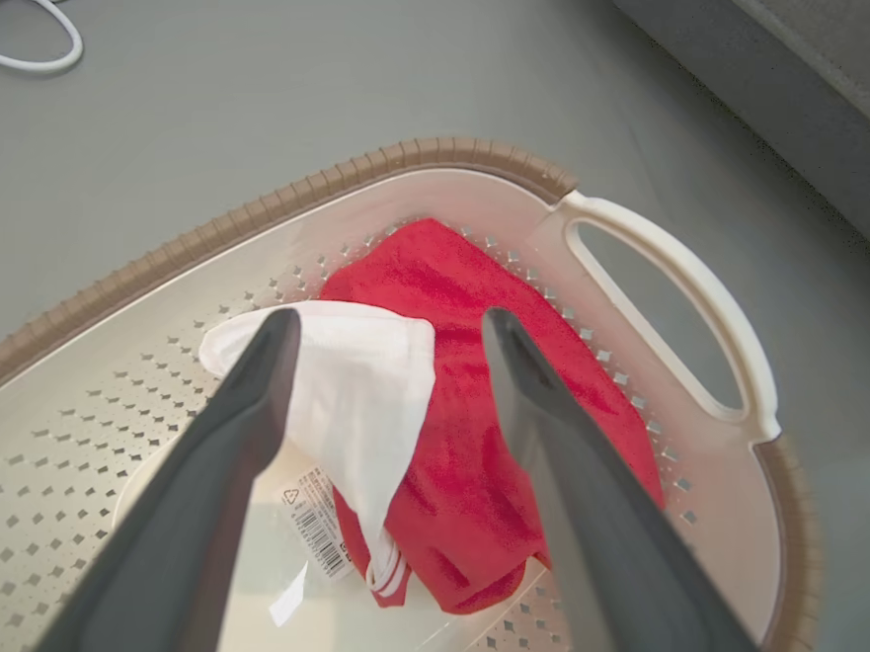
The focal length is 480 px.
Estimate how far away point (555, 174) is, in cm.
19.0
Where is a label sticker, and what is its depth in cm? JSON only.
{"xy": [304, 497], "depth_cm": 28.1}
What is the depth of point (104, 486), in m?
0.248
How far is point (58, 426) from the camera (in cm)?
19.7
